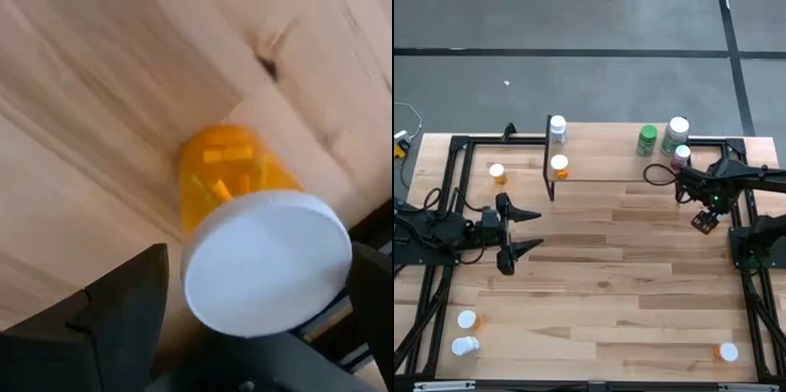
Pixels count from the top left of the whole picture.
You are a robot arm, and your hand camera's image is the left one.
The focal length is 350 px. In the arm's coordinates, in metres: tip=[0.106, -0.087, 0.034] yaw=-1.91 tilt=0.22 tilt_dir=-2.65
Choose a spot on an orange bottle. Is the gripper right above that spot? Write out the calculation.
Orange bottle: at (247, 245)
Going straight down, the gripper lands at: (262, 256)
Error right in the image ≈ -0.009 m
Error up in the image ≈ 0.018 m
Image right, in the arm's axes = (cos(yaw), sin(yaw)) = (cos(-1.91), sin(-1.91)) = (-0.333, -0.943)
Image up, in the arm's axes = (-sin(yaw), cos(yaw)) = (0.943, -0.333)
Move = error right * image right + error up * image up = -0.009 * (-0.333, -0.943) + 0.018 * (0.943, -0.333) = (0.020, 0.002) m
Target = tip + move = (0.106, -0.087) + (0.020, 0.002) = (0.126, -0.085) m
Distance to move = sqrt(0.020^2 + 0.002^2) = 0.02010 m
Lined up (within 0.02 m)? 0.02010 >= 0.02, so no
